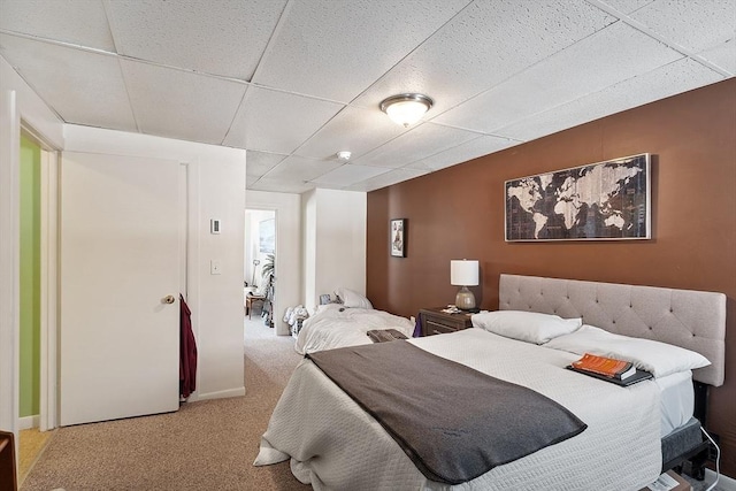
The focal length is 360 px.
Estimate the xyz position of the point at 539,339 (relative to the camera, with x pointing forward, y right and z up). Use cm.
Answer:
(234, 112, -62)

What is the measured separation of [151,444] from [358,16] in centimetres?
289

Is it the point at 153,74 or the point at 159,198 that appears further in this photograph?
the point at 159,198

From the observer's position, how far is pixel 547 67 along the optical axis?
1.83 m

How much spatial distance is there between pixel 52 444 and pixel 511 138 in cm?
407

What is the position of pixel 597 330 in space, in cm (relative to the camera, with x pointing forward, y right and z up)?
(234, 150, -56)

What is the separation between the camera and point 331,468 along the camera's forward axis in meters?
1.65

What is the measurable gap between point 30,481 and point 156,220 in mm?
1790

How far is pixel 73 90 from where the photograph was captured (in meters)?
2.14

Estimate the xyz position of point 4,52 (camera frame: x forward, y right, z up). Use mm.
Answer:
(1720, -1747, 927)

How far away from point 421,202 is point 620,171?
7.43 ft

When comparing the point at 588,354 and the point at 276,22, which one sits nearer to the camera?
the point at 276,22

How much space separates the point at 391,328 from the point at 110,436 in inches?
103

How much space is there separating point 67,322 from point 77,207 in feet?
2.84

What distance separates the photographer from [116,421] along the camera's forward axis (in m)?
2.78

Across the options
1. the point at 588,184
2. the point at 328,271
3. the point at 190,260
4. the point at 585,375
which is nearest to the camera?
the point at 585,375

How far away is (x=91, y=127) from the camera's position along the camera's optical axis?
2.79m

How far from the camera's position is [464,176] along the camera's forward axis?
3740 mm

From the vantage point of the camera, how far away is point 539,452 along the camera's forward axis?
134cm

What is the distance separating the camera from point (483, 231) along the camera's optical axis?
3.50 m

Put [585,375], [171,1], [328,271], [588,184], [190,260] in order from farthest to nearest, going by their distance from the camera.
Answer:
[328,271]
[190,260]
[588,184]
[585,375]
[171,1]

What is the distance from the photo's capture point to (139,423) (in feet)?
9.00
